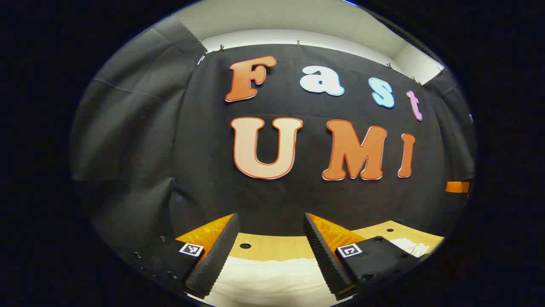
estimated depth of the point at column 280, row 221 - 64 cm.
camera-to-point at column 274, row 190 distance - 63 cm.
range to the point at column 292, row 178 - 62 cm.
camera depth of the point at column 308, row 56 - 63 cm.
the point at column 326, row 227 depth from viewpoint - 10 cm.
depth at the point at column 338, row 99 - 59 cm.
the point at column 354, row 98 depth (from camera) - 59 cm.
